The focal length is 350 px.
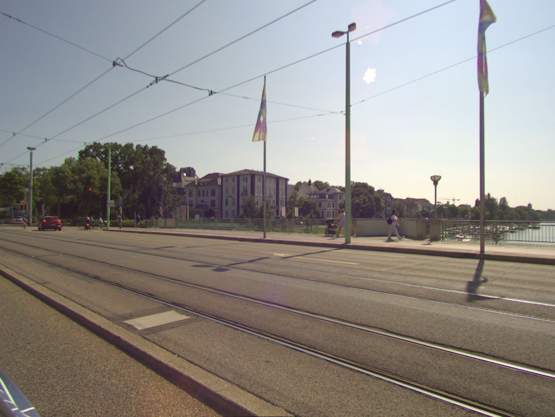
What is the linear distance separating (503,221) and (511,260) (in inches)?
215

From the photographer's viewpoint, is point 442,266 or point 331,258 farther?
point 331,258

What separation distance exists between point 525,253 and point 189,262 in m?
12.3

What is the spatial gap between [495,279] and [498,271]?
5.82 ft

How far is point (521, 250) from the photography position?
14.0 metres

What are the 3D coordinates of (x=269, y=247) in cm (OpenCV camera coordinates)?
(-40, 195, 1794)

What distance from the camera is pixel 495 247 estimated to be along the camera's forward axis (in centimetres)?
1510

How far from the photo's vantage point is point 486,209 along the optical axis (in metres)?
13.5

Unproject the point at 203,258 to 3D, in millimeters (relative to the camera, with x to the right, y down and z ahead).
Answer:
(-2432, 1607, 11363)

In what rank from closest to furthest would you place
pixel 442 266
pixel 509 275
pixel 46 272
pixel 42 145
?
pixel 46 272, pixel 509 275, pixel 442 266, pixel 42 145

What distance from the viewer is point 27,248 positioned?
15174mm

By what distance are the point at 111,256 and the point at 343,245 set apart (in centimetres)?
1049

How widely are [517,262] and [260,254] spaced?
30.0 feet

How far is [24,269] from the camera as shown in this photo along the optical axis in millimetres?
9034

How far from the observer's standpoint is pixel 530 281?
817 cm

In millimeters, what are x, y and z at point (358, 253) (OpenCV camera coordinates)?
(3512, 1888, 14953)

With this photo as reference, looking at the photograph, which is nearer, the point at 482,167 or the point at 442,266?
the point at 442,266

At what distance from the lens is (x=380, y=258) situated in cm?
1297

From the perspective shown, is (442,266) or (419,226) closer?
(442,266)

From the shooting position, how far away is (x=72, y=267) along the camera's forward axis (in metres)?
9.48

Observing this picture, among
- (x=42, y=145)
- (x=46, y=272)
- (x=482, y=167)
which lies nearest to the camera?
(x=46, y=272)

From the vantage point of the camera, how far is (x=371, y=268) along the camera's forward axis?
10109 mm

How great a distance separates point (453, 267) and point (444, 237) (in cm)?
908
